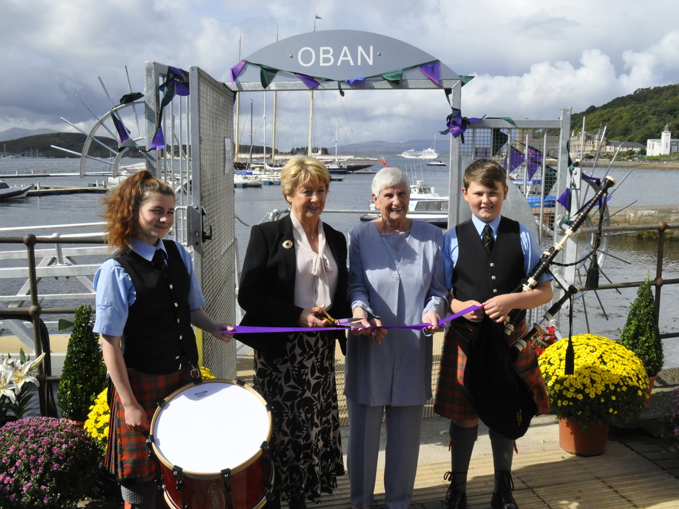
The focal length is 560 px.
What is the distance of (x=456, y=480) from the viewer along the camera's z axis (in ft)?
9.49

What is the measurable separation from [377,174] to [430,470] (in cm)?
186

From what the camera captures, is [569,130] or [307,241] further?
[569,130]

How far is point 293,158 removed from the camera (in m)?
2.68

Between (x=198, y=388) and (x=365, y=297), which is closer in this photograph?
(x=198, y=388)

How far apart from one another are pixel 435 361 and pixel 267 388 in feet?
9.98

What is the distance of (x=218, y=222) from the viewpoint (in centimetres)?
388

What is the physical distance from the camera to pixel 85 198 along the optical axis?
2090 inches

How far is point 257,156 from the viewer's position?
70916 mm

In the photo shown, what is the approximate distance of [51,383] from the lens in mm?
3393

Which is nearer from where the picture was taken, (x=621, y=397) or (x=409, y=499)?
(x=409, y=499)

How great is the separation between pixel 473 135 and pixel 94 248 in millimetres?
4704

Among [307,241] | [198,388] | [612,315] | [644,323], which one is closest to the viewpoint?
[198,388]

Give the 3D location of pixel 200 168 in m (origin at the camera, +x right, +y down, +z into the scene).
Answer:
(-0.80, -0.50, 3.18)

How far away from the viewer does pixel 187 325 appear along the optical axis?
2.33 m

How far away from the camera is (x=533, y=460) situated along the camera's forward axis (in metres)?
3.47

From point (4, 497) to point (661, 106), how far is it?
3271 inches

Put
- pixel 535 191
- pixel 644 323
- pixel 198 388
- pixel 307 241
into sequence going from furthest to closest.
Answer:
pixel 535 191 → pixel 644 323 → pixel 307 241 → pixel 198 388

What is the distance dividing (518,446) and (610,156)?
189 inches

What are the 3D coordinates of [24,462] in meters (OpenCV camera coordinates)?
(-1.48, 0.97, 2.59)

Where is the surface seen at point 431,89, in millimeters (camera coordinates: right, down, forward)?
(644, -1160, 3925)

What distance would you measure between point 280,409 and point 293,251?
0.75 metres

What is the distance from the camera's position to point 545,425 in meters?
3.99
